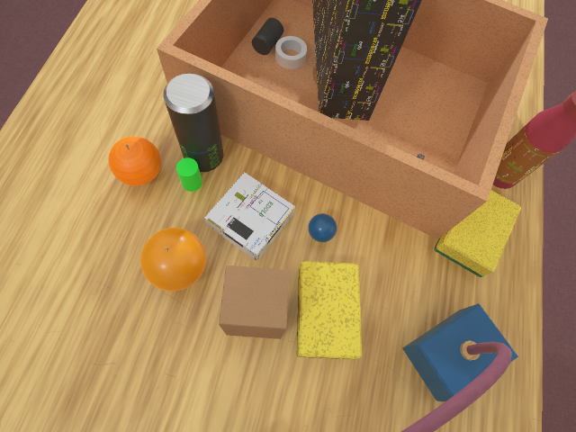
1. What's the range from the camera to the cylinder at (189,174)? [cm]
about 48cm
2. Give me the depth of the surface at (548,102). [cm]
about 146cm
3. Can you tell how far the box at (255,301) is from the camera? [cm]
about 37cm
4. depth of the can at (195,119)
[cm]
about 42cm
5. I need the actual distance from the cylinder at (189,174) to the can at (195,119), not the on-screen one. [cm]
about 8cm
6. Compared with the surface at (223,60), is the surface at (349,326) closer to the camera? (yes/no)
yes
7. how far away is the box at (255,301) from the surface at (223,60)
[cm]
about 39cm
